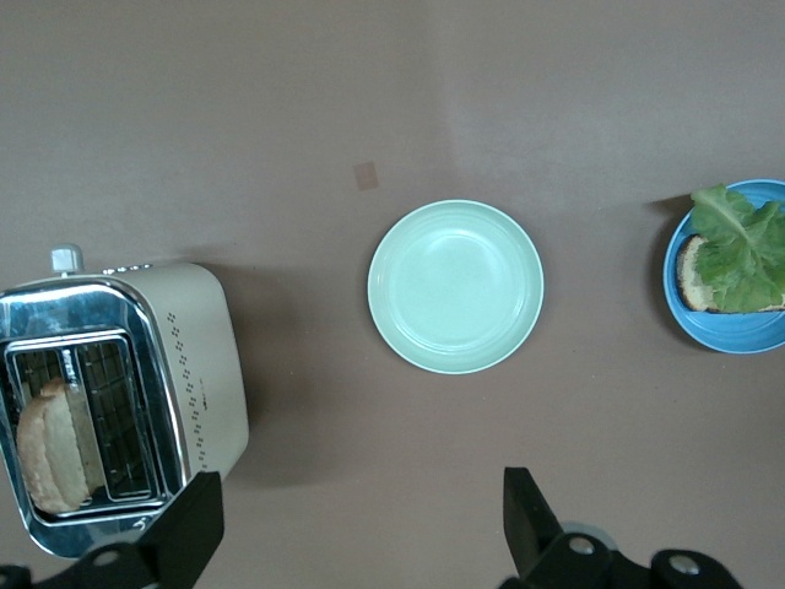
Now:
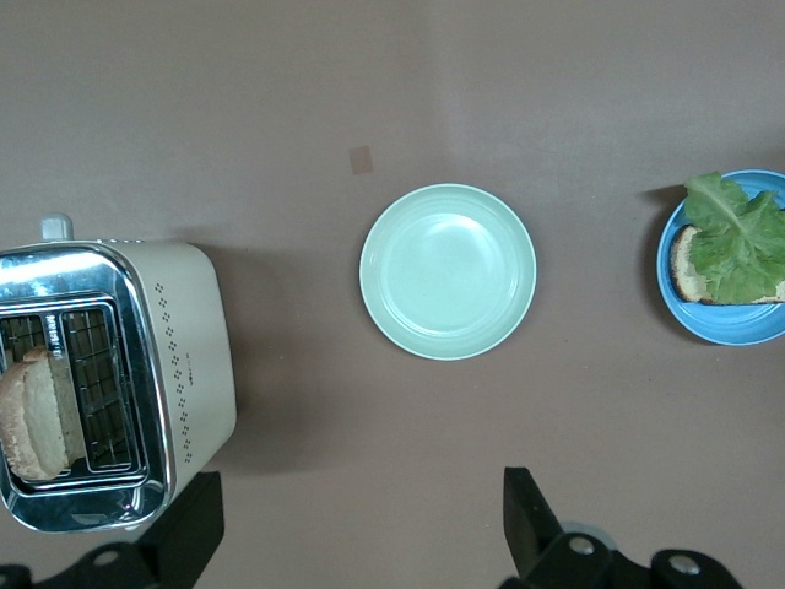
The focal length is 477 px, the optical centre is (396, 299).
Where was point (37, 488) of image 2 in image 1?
[59, 517]
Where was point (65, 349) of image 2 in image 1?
[81, 382]
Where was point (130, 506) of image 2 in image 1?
hidden
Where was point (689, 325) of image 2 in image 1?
[695, 334]
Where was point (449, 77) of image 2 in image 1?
[453, 91]
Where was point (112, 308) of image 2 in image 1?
[126, 341]
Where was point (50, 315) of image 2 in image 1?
[66, 350]
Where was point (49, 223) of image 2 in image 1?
[59, 254]
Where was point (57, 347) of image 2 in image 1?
[73, 381]
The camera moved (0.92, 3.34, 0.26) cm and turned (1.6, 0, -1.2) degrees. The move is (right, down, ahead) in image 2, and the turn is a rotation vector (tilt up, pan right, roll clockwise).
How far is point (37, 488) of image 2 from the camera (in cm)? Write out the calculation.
Same point in image 1: (59, 517)
Lens distortion: small
Without the rotation = (59, 517) rotated by (-1.6, 0, 1.2) degrees = (50, 526)
Shift in y = 526 - 488 = 38 px
Pixels from centre = 526 - 299 = 227 px
Depth = (focal length · move down - pixels from centre · move ahead) / shift = (477 · 3.34 - 227 · 0.26) / 38 = (1593.18 - 59.02) / 38 = 1534.16 / 38 = 40.4 cm
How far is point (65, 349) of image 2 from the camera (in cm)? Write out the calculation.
Same point in image 1: (81, 382)
Lens distortion: small
Without the rotation = (81, 382) rotated by (-1.6, 0, 1.2) degrees = (78, 389)
Shift in y = 389 - 349 = 40 px
Pixels from centre = 389 - 299 = 90 px
Depth = (focal length · move down - pixels from centre · move ahead) / shift = (477 · 3.34 - 90 · 0.26) / 40 = (1593.18 - 23.4) / 40 = 1569.78 / 40 = 39.2 cm
